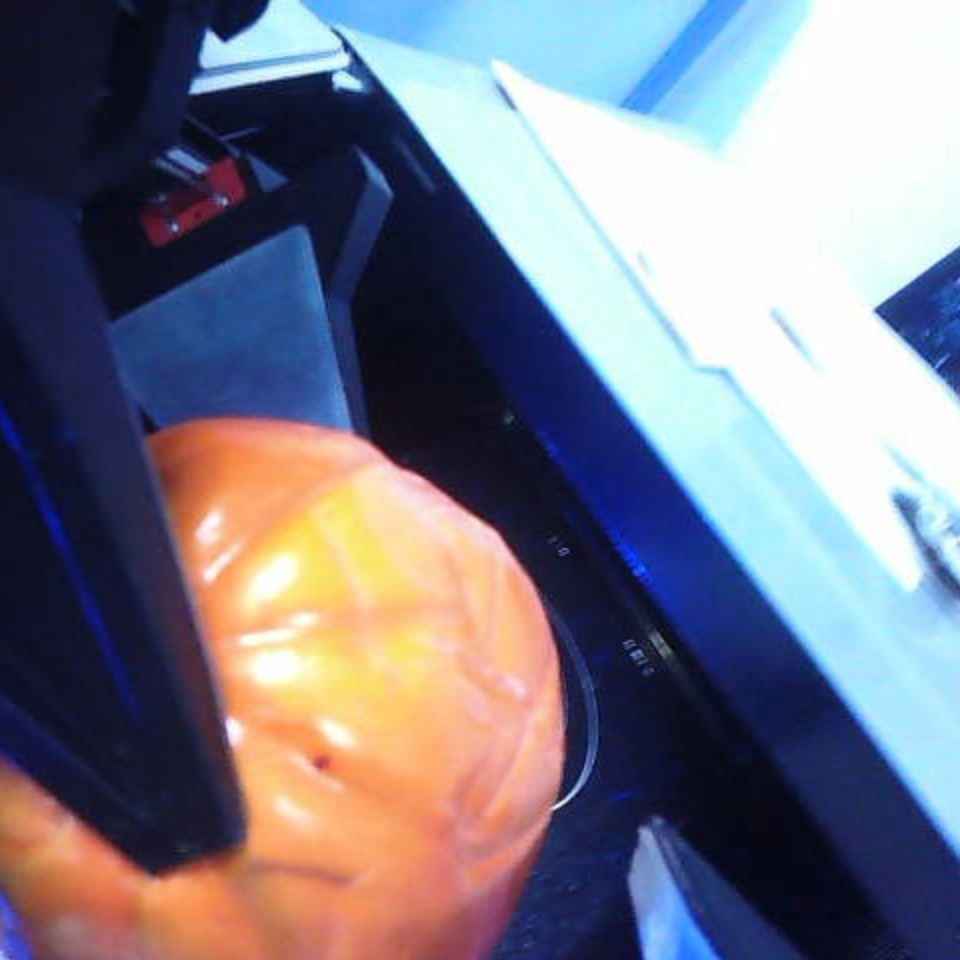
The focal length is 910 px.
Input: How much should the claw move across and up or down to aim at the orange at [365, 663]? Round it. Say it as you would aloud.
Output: Right by one centimetre / up by two centimetres.
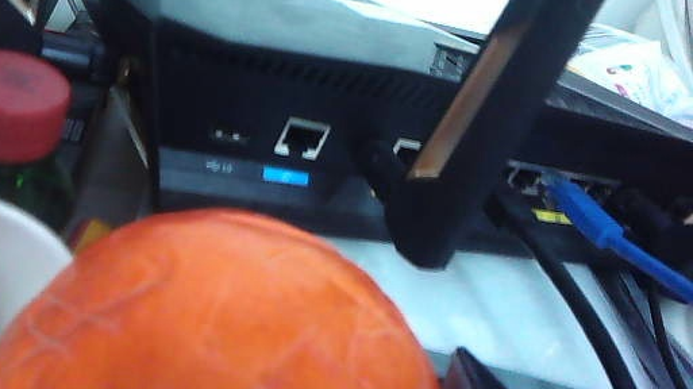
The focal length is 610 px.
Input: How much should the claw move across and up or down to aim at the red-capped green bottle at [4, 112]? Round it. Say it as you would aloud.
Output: Left by five centimetres / up by one centimetre.
